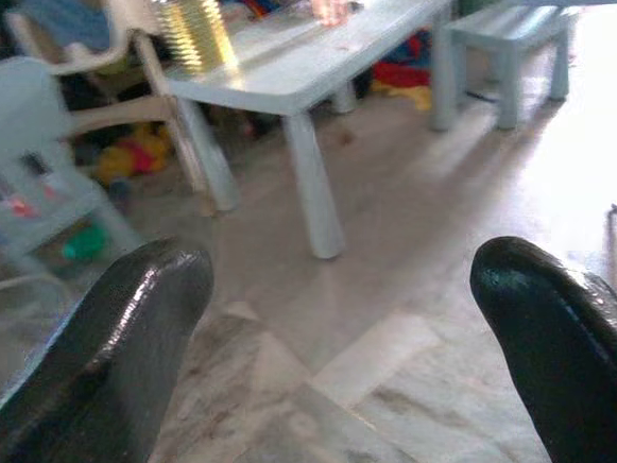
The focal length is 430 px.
1. Tell me the distance from the camera to the spot at pixel (180, 59). I need it in centimeters.
111 centimetres
2. whats closer to the camera the spot at pixel (374, 40) or the spot at pixel (564, 97)
The spot at pixel (374, 40)
3. Along the viewing direction, how far away is the spot at pixel (63, 203)? I need it in centimeters.
113 centimetres
4. Find the distance between the spot at pixel (376, 36) and the camera. I need it in centimeters.
102 centimetres
5. The spot at pixel (325, 244) is how far from the camera? I need it in centimeters.
110 centimetres
6. Give the depth of the spot at pixel (382, 27) relative to the camera. I need it in centimeters.
106 centimetres
